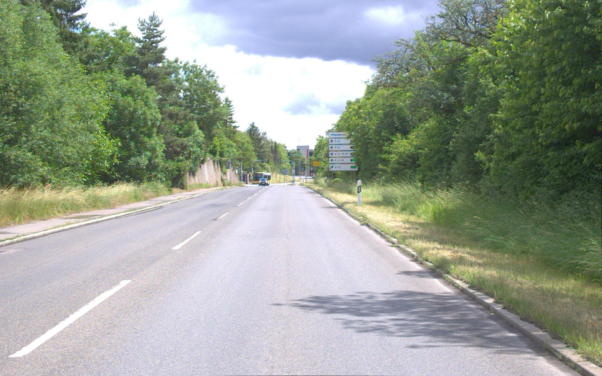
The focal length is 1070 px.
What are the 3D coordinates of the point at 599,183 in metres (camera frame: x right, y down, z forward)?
(6.68, -0.02, 23.90)

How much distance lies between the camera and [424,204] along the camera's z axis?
3573 cm

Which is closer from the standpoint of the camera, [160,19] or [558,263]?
[558,263]

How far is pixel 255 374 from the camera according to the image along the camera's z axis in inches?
314

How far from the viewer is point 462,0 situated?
43926 mm

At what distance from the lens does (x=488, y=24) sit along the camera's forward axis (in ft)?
143

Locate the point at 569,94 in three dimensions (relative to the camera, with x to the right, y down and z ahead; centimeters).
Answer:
(578, -191, 2297)

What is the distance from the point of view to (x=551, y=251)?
16.3 metres

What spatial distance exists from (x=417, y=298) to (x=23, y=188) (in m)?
23.8

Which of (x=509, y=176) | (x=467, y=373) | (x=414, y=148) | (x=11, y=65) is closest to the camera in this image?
(x=467, y=373)

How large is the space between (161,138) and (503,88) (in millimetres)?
33401

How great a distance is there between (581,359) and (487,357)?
0.79 metres

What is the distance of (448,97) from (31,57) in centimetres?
1645

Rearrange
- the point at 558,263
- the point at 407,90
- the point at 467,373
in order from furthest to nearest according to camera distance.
1. the point at 407,90
2. the point at 558,263
3. the point at 467,373

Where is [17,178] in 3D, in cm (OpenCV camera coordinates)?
(-1009, -21, 3849)

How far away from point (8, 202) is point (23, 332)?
23454 mm

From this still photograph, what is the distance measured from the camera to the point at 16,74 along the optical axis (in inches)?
1485

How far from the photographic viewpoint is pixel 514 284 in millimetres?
12729

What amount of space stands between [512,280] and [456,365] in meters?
4.94

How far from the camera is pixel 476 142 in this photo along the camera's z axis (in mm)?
35851

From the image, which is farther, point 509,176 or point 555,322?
point 509,176

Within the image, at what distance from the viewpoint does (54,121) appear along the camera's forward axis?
40.2m

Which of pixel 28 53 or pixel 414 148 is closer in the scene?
pixel 28 53
